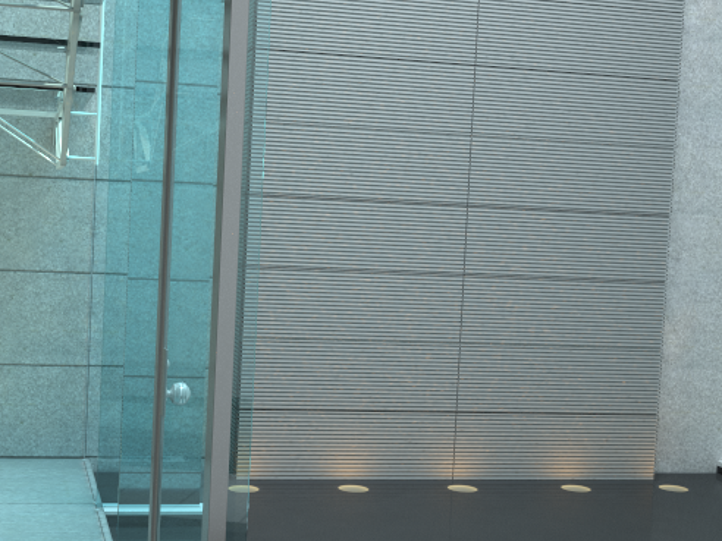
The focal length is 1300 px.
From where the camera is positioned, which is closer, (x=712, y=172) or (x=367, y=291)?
(x=367, y=291)

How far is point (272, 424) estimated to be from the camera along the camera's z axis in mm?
5646

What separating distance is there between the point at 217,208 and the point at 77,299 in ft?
12.0

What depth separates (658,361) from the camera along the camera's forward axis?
20.0 feet

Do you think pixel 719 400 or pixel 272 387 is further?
pixel 719 400

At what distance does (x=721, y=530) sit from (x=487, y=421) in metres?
1.17

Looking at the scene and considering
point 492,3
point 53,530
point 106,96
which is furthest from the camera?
point 492,3

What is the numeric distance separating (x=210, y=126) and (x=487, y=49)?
3.77 meters

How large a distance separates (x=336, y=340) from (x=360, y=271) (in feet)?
1.05

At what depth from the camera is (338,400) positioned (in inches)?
226

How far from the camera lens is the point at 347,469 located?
18.8ft

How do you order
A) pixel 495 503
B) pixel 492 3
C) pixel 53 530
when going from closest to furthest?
pixel 53 530 → pixel 495 503 → pixel 492 3

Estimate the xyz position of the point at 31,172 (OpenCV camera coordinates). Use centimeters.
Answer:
(-140, -42, 550)

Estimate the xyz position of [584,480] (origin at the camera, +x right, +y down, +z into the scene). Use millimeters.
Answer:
(1035, 973, 6054)

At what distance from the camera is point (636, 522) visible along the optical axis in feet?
17.1

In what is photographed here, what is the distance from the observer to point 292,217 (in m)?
5.62

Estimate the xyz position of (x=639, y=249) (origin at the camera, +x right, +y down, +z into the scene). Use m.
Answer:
(1.28, -0.09, 6.05)

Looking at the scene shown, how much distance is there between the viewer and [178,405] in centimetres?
249

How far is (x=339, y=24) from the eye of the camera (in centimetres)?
563

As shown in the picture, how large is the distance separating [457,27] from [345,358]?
60.8 inches

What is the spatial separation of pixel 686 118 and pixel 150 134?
3.70 meters

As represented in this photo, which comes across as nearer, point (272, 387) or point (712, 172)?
point (272, 387)

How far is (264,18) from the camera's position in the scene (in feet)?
12.6
